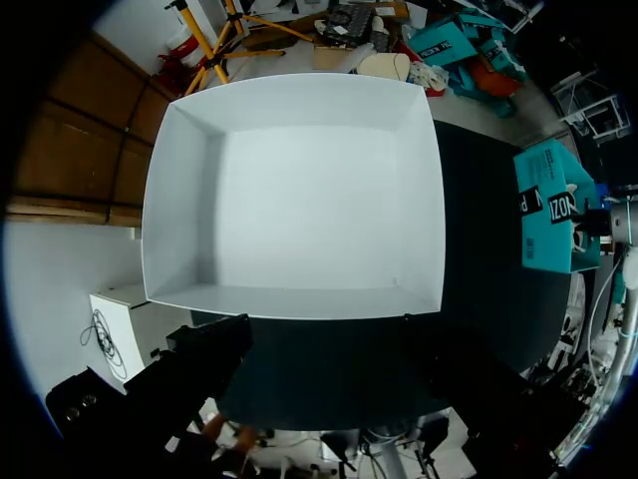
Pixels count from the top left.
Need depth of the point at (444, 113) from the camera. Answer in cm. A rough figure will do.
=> 109 centimetres
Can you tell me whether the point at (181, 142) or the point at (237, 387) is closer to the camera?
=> the point at (181, 142)
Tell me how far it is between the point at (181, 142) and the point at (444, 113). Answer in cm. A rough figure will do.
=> 156 centimetres
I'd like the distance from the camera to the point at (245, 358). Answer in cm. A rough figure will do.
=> 35 centimetres
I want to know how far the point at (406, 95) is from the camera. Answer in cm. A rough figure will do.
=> 22 centimetres
